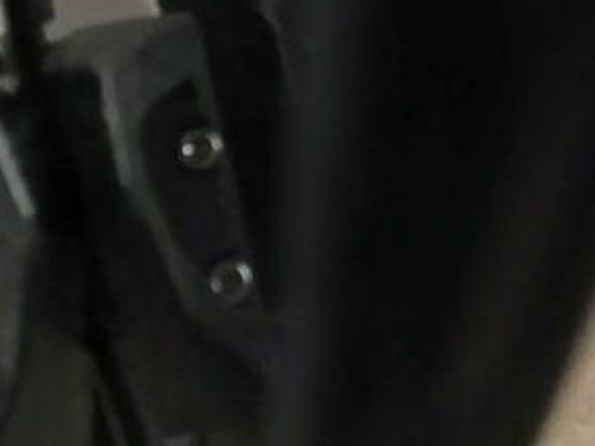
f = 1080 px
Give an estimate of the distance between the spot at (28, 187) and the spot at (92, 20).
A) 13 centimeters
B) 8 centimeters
B

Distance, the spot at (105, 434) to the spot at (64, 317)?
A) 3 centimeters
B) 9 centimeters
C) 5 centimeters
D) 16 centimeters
A

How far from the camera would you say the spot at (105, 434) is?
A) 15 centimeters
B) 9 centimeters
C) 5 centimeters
A

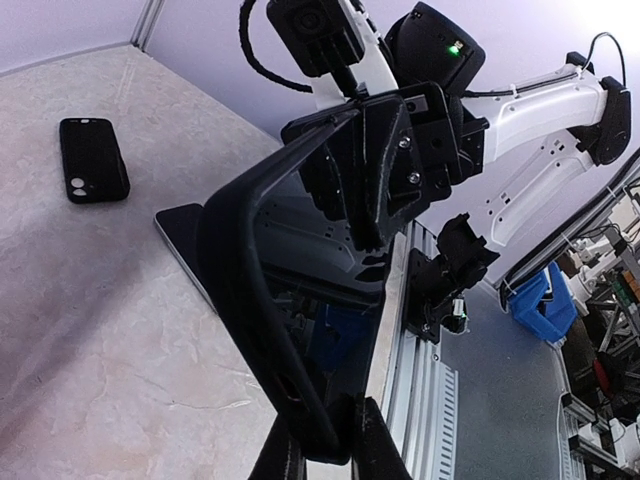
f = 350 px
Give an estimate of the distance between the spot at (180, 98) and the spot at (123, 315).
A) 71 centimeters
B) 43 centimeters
B

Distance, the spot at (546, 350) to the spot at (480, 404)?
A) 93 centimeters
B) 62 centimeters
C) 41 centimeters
C

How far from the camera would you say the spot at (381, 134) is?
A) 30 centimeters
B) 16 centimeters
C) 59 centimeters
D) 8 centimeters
B

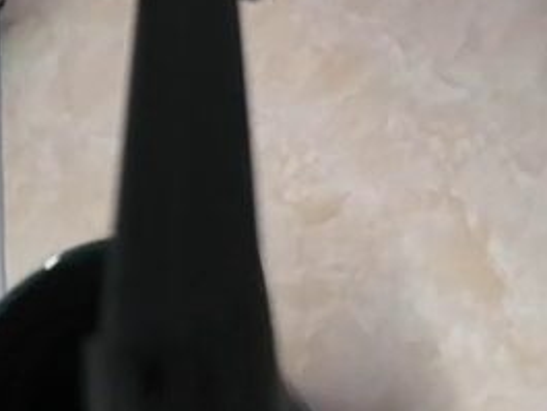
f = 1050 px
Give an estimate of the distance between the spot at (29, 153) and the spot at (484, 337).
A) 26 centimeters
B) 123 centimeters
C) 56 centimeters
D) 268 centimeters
A

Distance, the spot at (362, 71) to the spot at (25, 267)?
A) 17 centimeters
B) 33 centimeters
A

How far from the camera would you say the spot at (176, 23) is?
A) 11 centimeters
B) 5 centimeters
A

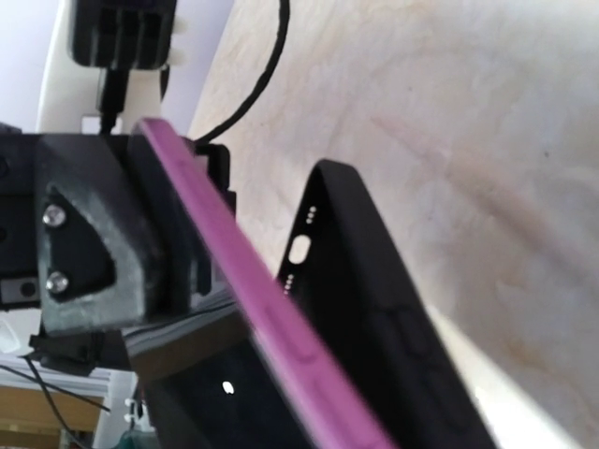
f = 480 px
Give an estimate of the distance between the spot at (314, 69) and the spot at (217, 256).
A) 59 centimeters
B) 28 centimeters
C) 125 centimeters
B

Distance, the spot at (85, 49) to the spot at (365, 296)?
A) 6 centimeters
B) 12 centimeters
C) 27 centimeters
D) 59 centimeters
B

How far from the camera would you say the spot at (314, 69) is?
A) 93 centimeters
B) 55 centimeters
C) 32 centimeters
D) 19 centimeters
C

